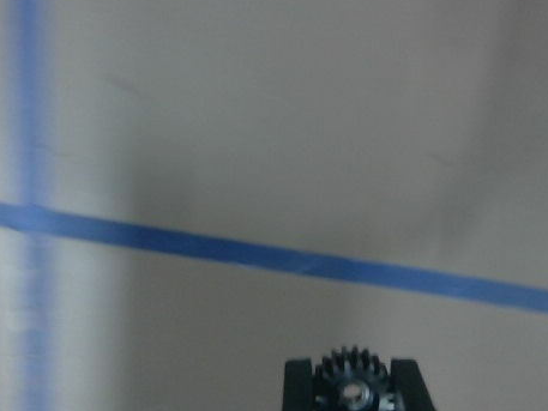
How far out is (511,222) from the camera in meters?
0.224

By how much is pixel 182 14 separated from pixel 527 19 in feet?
0.424

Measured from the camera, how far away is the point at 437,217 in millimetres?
225

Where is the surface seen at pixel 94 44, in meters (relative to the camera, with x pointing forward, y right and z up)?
(0.212, -0.068, 0.061)

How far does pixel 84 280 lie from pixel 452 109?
0.166 m

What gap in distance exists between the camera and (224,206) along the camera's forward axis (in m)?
0.227

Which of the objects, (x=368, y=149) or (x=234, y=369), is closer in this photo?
(x=368, y=149)

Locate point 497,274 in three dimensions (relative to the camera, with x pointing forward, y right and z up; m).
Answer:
(0.230, 0.094, -0.030)

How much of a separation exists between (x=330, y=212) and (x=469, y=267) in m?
0.064

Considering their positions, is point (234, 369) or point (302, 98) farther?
point (234, 369)

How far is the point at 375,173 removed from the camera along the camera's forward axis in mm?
221

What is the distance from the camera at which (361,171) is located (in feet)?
0.725

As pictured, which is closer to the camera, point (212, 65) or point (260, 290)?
point (212, 65)

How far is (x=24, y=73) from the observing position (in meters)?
0.216

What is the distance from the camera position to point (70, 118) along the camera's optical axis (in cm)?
22.0

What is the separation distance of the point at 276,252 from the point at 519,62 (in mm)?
122

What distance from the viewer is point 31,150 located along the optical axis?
0.225 m

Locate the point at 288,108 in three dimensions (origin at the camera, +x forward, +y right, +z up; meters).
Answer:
(0.215, 0.006, 0.038)

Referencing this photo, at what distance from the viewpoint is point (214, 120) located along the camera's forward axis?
218 millimetres

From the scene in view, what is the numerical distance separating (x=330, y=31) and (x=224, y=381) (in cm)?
15.6

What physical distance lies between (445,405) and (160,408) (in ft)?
0.421
